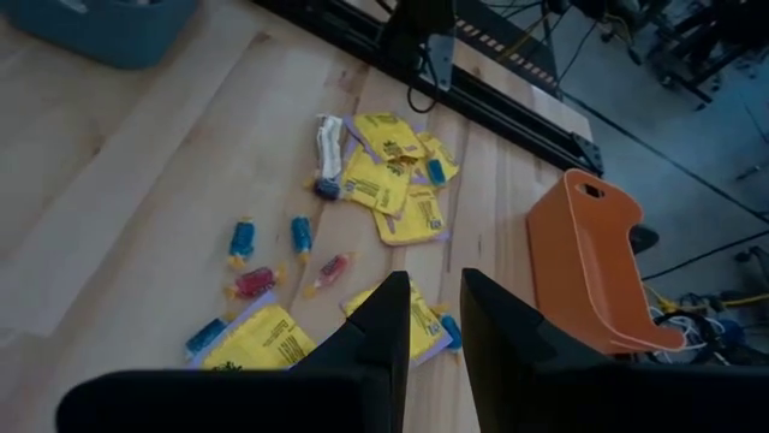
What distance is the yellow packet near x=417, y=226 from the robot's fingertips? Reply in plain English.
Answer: The distance separating the yellow packet near x=417, y=226 from the fingertips is 301 millimetres.
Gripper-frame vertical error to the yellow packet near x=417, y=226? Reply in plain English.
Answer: In the gripper frame, the vertical correction needed to align with the yellow packet near x=417, y=226 is 96 millimetres down.
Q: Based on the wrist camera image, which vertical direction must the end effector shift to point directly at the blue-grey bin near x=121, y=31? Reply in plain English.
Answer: Seen from the hand camera, aiming at the blue-grey bin calls for a shift up.
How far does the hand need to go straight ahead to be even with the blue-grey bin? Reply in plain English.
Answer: The axial distance from the jaws to the blue-grey bin is 252 millimetres.
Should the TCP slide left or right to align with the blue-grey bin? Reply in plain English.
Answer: From the hand's current position, the blue-grey bin is to the left.
